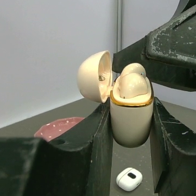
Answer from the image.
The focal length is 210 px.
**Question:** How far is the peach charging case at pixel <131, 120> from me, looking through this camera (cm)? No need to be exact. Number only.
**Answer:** 10

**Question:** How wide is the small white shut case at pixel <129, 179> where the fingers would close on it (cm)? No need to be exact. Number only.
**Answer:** 5

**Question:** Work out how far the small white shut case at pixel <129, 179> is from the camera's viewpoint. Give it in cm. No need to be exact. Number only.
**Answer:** 43

